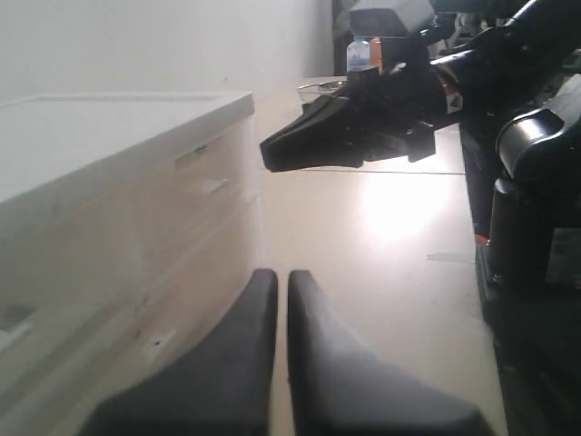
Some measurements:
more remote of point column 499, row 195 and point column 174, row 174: point column 499, row 195
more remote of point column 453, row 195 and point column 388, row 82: point column 453, row 195
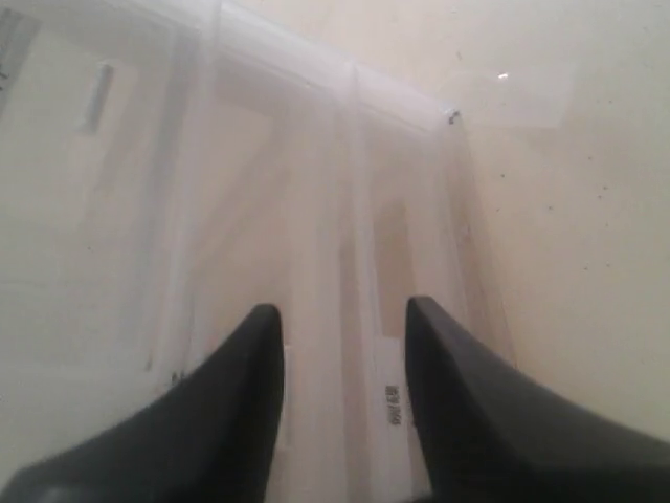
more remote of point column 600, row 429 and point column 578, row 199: point column 578, row 199
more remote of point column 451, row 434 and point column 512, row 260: point column 512, row 260
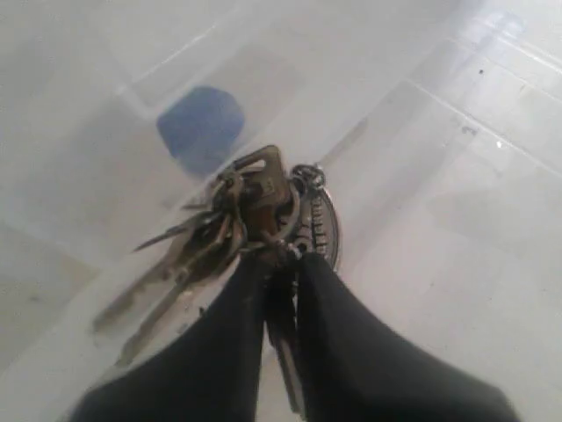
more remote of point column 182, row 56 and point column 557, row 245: point column 182, row 56
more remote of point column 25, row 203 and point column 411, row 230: point column 25, row 203
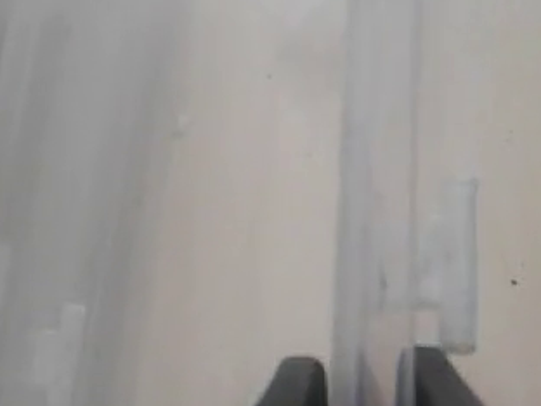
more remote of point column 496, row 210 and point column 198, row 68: point column 198, row 68
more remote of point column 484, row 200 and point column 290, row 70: point column 290, row 70
